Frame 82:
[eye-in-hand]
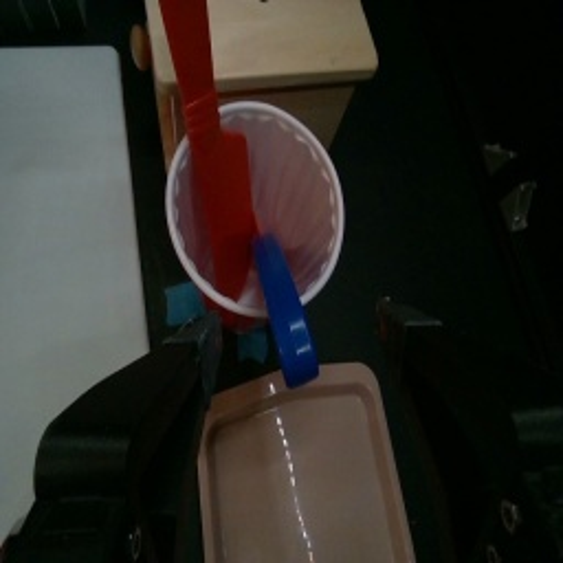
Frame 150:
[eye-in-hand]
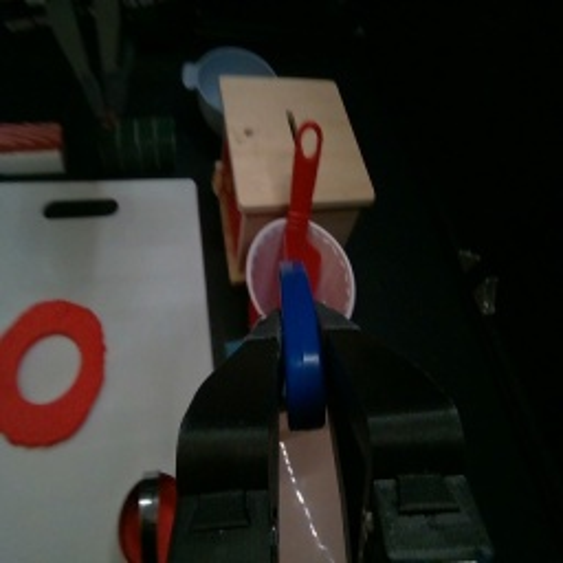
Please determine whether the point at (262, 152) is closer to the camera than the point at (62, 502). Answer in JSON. {"value": false}
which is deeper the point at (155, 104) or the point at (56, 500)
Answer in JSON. {"value": "point at (155, 104)"}
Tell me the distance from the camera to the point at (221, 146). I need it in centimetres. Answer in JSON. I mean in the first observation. {"value_cm": 20.7}
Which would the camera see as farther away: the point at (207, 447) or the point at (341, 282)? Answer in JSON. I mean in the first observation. {"value": "point at (341, 282)"}
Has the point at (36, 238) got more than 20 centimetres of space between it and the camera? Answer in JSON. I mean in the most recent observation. {"value": true}
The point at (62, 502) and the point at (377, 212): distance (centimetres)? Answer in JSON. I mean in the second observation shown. {"value_cm": 46.1}
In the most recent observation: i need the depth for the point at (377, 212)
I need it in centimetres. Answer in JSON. {"value_cm": 52.3}
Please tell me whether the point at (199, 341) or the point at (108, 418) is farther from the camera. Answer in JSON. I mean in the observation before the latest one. {"value": "point at (199, 341)"}
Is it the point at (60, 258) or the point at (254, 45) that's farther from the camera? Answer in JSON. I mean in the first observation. {"value": "point at (60, 258)"}
